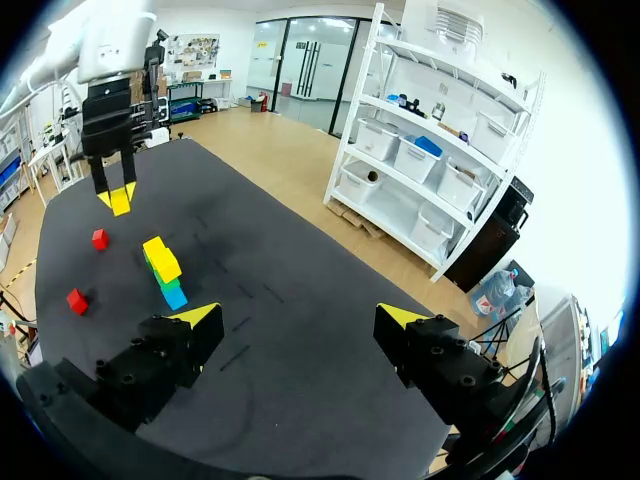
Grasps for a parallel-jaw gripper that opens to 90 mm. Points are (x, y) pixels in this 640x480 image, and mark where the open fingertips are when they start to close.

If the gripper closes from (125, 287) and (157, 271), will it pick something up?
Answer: No

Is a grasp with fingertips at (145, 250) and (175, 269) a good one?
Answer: No

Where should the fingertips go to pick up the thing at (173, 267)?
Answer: [[149, 276], [182, 260]]

